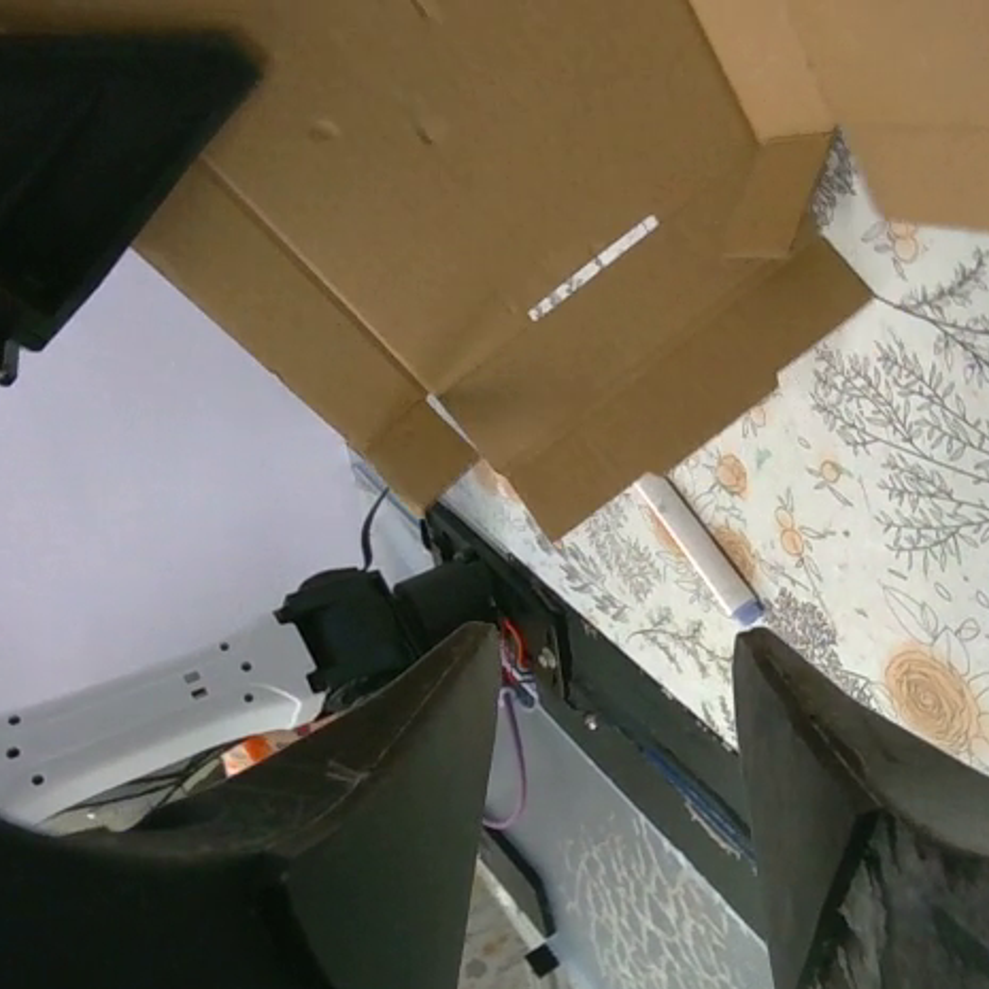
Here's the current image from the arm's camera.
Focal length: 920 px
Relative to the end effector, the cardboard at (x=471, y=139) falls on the left.
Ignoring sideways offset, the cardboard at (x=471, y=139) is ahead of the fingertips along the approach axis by 16.0 centimeters.
